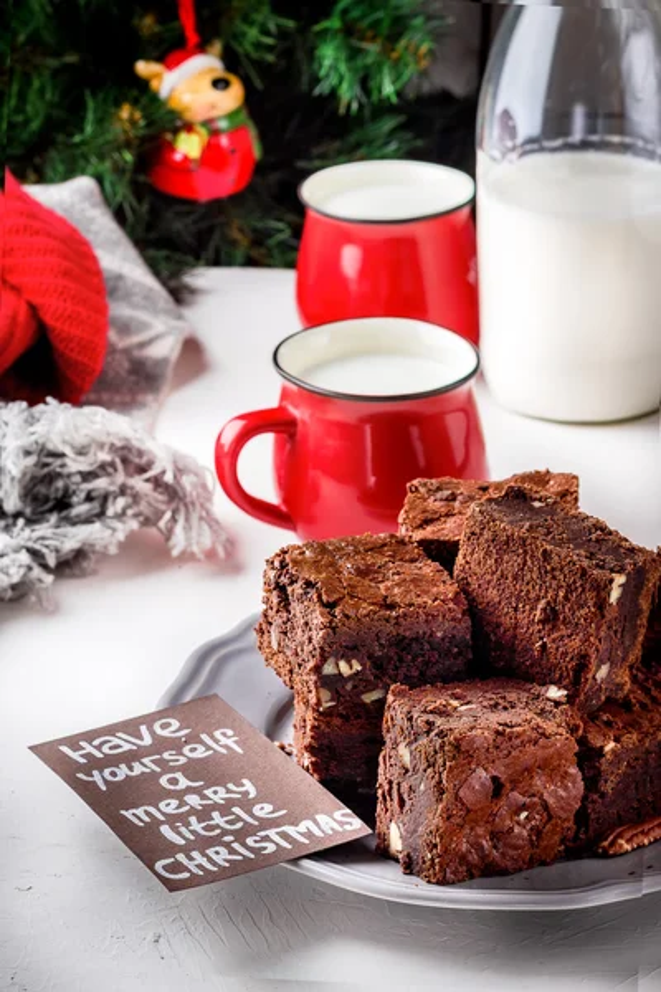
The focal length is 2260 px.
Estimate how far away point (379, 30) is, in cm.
114.0
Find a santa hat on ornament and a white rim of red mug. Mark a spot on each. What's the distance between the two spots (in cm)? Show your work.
Santa hat on ornament: at (185, 66), depth ~ 110.8 cm
White rim of red mug: at (374, 395), depth ~ 85.2 cm
Gap across the image ~ 19.3 cm
Depth gap = 110.8 - 85.2 = 25.6 cm
Total distance = sqrt(gap across the image**2 + depth gap**2) = sqrt(19.3**2 + 25.6**2) = 32.1 cm
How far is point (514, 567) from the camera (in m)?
0.730
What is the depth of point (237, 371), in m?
1.087
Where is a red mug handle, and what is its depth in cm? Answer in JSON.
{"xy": [233, 450], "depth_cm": 87.5}
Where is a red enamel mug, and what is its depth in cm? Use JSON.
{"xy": [361, 424], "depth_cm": 85.7}
